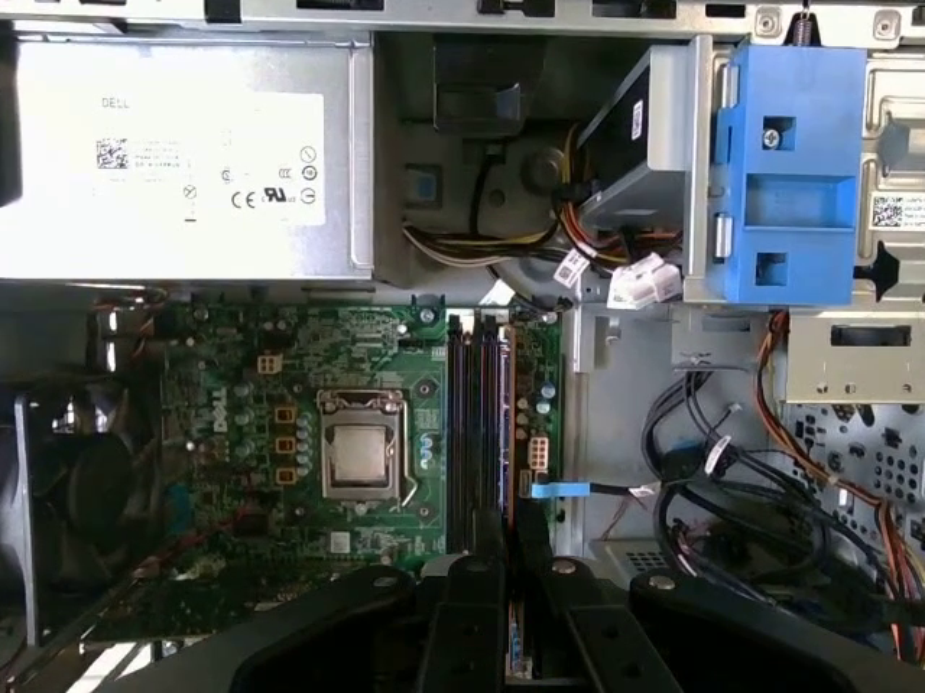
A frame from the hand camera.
the CPU socket grip opening: 4.9 centimetres.
the CPU socket camera range: 33.6 centimetres.
